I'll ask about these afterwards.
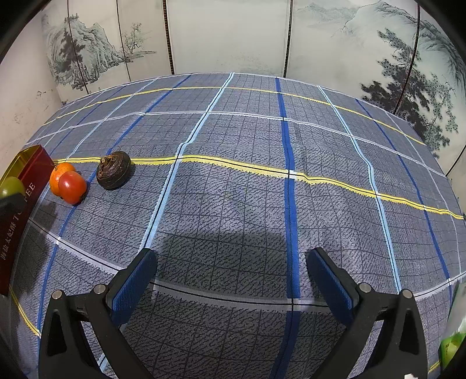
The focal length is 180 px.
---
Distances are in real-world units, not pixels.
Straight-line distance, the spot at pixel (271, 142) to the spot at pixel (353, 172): 9.6 cm.
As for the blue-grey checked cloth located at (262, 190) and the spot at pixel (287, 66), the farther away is the spot at pixel (287, 66).
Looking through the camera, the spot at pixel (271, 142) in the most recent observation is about 18.2 cm away.
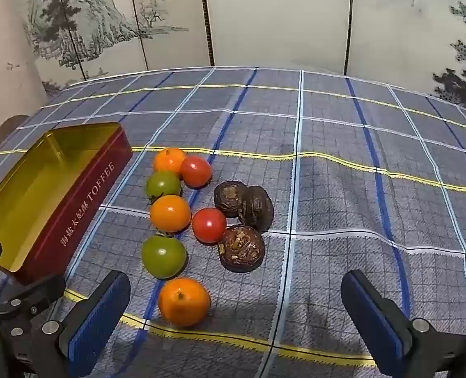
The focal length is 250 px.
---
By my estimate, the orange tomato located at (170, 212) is 22.0 cm from the camera.
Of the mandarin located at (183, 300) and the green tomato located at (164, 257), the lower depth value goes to the mandarin.
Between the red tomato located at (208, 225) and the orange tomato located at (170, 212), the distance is 3.7 cm.
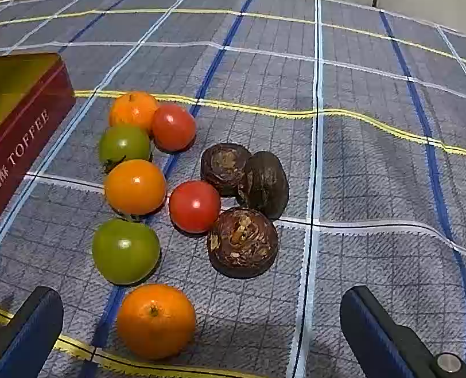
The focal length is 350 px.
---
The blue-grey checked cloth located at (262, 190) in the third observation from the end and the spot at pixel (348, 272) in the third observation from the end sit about 9.4 cm from each other.
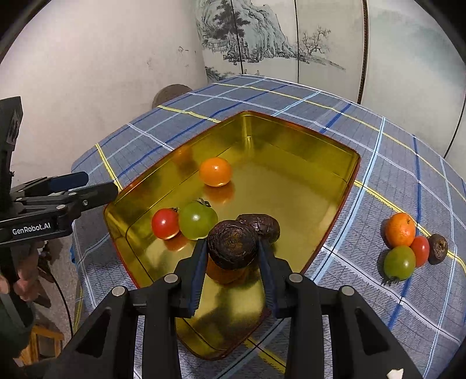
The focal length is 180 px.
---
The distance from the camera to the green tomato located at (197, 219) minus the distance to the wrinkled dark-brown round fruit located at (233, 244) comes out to 4.2 cm.
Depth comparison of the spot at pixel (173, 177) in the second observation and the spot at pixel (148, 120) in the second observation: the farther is the spot at pixel (148, 120) in the second observation.
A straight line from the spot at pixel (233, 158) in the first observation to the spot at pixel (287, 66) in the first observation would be 65.8 cm long.
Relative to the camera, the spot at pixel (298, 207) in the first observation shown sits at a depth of 13.3 cm.
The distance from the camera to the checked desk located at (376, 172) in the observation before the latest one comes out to 24.7 cm.
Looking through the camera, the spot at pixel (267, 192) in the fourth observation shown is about 20.1 cm away.
